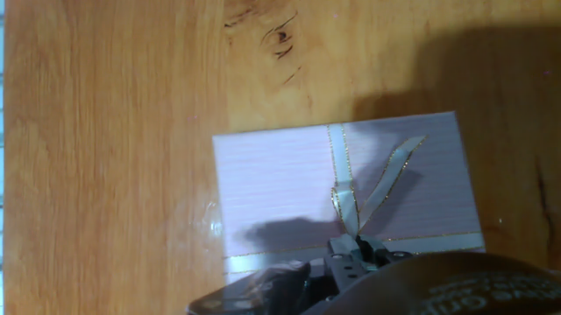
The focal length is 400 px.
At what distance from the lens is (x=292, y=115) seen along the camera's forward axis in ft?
0.931

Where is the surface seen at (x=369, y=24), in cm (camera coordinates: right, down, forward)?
(6.0, -9.7, 28.5)

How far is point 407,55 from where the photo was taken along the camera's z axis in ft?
0.929

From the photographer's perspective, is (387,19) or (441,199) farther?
(387,19)

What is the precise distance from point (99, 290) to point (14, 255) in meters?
0.067

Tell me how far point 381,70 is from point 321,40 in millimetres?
48

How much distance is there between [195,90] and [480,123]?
0.203 metres

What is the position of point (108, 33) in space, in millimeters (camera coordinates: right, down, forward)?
(-130, -93, 292)

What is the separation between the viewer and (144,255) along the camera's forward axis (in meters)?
0.281

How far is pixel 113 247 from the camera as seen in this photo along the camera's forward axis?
28.3cm

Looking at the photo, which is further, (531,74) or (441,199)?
(531,74)

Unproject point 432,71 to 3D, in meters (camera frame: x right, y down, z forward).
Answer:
(0.104, -0.063, 0.282)

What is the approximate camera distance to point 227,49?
0.945ft

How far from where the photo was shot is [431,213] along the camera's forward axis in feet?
0.702

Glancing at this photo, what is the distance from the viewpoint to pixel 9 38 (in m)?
0.295

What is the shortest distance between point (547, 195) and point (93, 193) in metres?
0.319

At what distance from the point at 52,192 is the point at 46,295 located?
7.3 centimetres

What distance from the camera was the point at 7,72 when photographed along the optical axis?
11.54 inches

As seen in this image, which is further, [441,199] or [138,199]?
[138,199]

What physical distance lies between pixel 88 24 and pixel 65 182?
11.7cm

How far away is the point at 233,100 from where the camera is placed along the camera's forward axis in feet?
0.938
